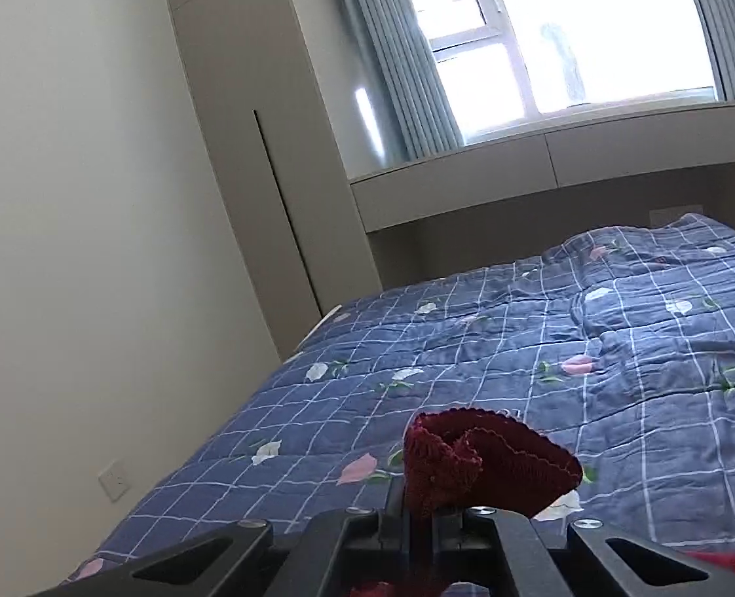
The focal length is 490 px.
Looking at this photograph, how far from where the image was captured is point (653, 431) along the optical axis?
1.200ft

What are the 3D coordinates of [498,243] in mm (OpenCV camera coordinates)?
(512, -227, 1891)

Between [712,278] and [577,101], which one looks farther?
[577,101]

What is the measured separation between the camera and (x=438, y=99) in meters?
1.92

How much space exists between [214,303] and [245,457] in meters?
1.26

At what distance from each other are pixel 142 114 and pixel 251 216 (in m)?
0.61

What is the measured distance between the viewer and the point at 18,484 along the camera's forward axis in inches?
37.20

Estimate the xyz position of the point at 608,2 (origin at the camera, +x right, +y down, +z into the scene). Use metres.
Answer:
(0.970, -1.332, 1.648)

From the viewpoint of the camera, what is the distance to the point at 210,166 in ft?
6.16

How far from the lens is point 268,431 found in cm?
66.1

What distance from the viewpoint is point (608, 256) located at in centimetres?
87.1

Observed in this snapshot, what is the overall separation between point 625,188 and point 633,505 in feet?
5.05

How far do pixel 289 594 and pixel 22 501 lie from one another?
1.32 m

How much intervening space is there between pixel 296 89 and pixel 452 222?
2.672 feet

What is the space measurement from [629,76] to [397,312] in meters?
1.57

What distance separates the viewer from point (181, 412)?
151.3 cm

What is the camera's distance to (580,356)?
574 millimetres

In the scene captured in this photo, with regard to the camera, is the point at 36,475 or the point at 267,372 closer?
the point at 36,475

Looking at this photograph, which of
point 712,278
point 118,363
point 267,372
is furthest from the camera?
point 267,372

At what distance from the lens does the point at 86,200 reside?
1329 millimetres

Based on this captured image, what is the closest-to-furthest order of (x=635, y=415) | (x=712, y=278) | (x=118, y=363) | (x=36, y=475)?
(x=635, y=415) < (x=712, y=278) < (x=36, y=475) < (x=118, y=363)

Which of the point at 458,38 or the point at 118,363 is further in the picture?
the point at 458,38

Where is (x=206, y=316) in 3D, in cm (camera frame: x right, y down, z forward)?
(-58.7, 5.3, 172.2)
